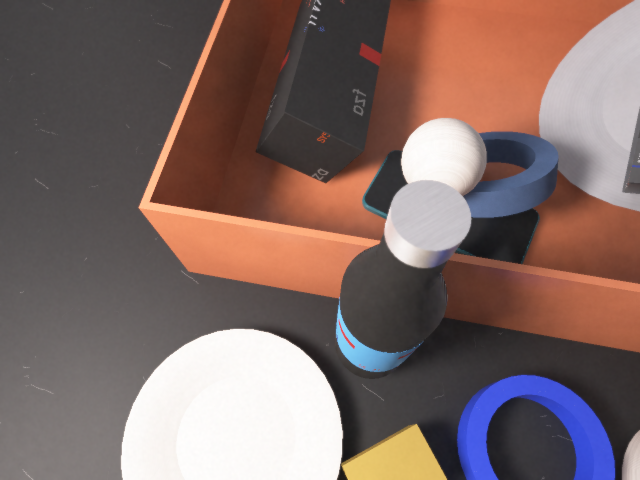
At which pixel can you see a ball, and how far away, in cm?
[445,154], 30.3 cm

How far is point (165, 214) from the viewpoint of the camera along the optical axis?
11.59 inches

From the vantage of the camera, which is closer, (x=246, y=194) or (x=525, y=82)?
(x=246, y=194)

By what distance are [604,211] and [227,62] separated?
38.1cm

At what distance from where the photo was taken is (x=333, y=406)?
335 mm

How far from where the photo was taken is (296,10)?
541 millimetres

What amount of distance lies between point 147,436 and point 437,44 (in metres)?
0.50

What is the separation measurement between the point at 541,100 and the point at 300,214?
0.29 meters

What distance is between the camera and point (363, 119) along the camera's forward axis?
38.8cm

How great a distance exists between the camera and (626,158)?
40.4 centimetres

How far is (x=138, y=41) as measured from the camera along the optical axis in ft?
1.72

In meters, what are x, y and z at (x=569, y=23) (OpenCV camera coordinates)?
(0.300, -0.260, 0.529)

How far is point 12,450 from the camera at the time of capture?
13.41 inches

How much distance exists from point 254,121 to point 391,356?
0.30 m

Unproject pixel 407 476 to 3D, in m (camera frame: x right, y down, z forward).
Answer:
(0.060, 0.163, 0.302)

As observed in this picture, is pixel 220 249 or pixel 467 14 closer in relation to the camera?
pixel 220 249

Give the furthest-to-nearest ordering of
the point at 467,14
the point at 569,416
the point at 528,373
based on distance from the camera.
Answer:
the point at 467,14, the point at 528,373, the point at 569,416

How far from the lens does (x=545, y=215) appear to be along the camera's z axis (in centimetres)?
42.0
